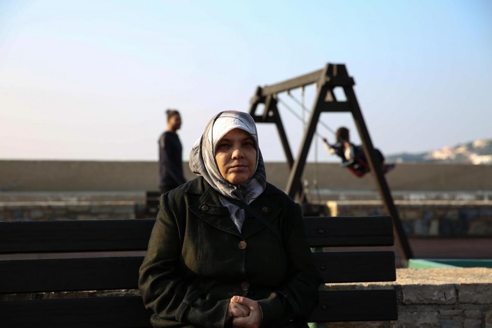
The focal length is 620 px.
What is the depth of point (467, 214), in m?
10.539
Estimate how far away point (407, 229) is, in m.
10.555
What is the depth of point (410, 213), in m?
10.461
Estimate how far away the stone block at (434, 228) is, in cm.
1054.7
